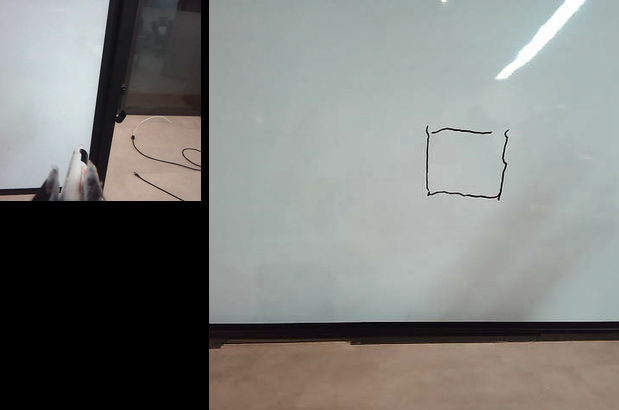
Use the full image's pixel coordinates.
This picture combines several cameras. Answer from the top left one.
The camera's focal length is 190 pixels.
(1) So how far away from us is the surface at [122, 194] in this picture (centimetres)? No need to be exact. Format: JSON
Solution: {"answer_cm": 121}
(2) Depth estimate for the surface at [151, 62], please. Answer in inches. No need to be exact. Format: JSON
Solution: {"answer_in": 82}
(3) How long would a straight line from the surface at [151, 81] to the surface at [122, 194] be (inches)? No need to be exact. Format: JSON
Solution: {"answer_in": 53}
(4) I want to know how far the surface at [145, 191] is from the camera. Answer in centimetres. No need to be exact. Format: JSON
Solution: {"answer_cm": 126}
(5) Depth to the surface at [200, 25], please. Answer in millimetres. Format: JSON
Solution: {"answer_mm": 2006}
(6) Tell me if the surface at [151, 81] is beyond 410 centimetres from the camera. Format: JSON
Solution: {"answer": false}
